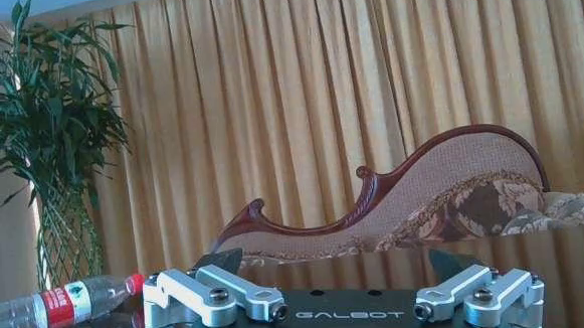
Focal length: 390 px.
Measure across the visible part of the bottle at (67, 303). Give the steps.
True span ≈ 5.6 cm
Endpoints: (62, 288), (75, 323)
Span in pixels = √((75 − 62)² + (323 − 288)²) = 37 px
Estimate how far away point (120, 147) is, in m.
2.69
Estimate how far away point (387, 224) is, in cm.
182.4
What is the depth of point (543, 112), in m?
2.29
